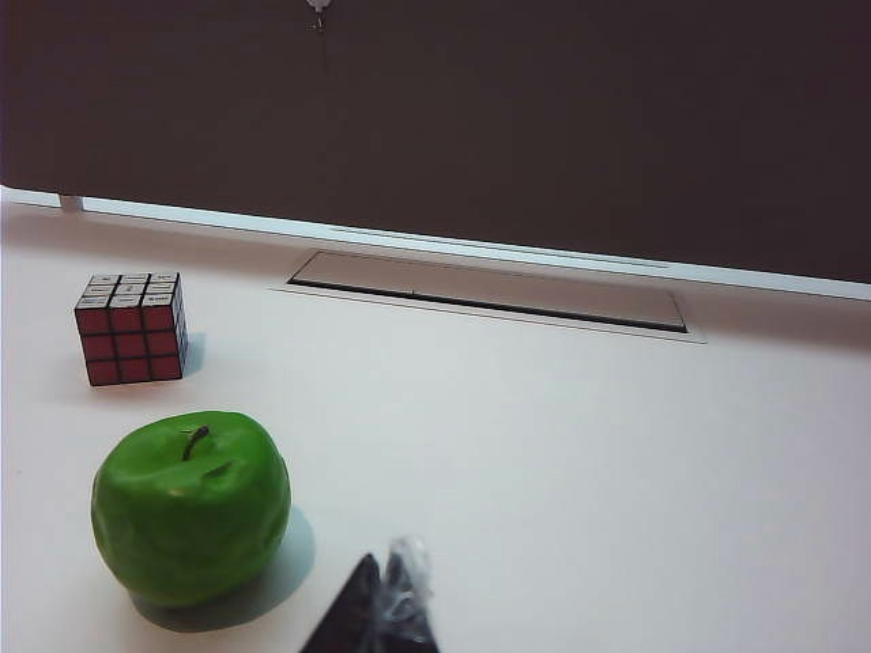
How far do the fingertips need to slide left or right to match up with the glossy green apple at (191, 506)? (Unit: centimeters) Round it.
left by 9
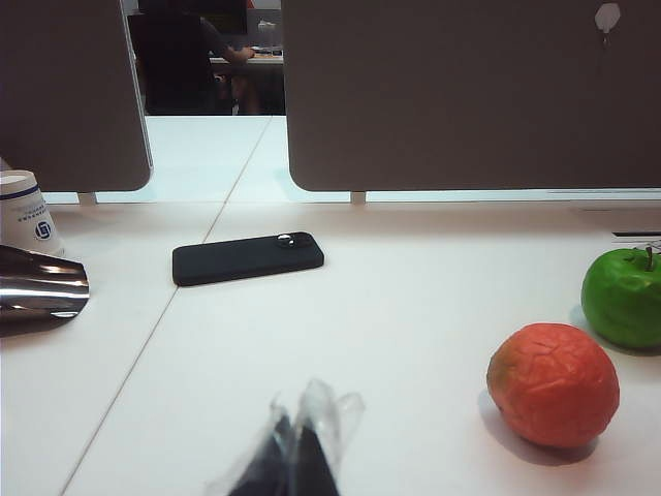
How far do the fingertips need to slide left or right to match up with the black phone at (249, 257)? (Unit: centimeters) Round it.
left by 9
